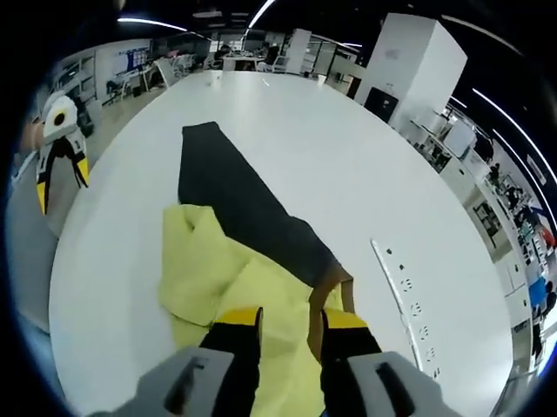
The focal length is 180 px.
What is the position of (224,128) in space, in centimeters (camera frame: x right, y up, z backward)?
(-15.2, 22.7, -37.4)

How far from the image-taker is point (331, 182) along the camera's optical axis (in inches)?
12.89

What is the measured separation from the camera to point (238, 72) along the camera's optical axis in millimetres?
970

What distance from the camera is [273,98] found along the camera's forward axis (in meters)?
0.594

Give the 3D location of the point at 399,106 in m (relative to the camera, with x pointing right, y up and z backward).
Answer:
(1.380, 1.464, -1.634)

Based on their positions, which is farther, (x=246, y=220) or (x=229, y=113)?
(x=229, y=113)

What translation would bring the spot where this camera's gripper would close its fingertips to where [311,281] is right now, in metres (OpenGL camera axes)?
(0.014, -0.010, -0.071)

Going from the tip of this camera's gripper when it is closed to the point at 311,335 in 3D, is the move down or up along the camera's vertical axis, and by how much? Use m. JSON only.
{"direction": "down", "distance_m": 0.056}

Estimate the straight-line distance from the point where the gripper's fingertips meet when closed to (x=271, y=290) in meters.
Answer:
0.047

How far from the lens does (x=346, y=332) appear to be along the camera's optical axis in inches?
3.14

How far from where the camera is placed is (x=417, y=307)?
20.5 centimetres

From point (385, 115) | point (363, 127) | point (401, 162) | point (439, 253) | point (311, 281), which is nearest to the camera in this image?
point (311, 281)

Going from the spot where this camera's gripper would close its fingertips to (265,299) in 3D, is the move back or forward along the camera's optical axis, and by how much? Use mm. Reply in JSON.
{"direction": "forward", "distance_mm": 30}

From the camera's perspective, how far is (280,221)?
24.0 cm

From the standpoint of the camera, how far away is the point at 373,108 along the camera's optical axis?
1.809m

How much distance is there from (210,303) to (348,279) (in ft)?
0.518

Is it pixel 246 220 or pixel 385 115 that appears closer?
pixel 246 220

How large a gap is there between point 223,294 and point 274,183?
190mm

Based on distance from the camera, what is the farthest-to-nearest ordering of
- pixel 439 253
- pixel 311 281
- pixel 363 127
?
1. pixel 363 127
2. pixel 439 253
3. pixel 311 281

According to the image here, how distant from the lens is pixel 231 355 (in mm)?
60

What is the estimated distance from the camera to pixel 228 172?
0.921 ft

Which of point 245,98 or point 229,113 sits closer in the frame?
point 229,113

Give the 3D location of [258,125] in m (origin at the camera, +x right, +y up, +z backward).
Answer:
(-0.076, 0.246, -0.410)

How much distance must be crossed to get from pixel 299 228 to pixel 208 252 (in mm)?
115

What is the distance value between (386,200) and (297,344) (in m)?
0.321

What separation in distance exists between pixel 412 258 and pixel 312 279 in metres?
0.195

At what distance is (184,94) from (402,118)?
2416 mm
